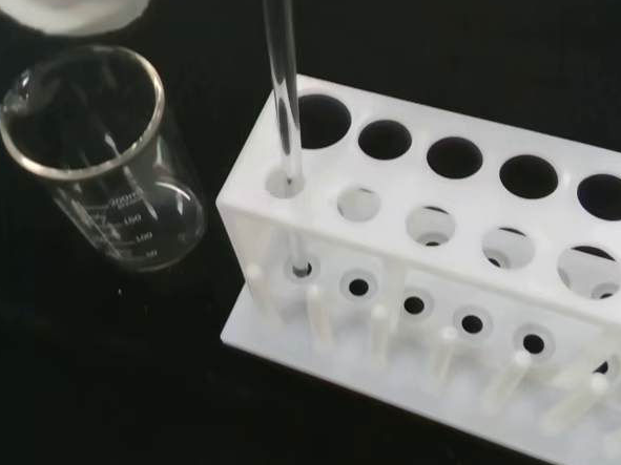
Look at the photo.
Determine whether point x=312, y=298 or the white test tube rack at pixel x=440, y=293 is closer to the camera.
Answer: point x=312, y=298
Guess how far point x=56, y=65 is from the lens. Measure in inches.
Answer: 11.1
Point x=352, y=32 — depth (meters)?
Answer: 0.405
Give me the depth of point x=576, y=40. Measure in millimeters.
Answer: 388
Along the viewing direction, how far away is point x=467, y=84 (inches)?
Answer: 14.9
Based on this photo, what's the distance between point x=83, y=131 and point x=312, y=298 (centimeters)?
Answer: 14.2
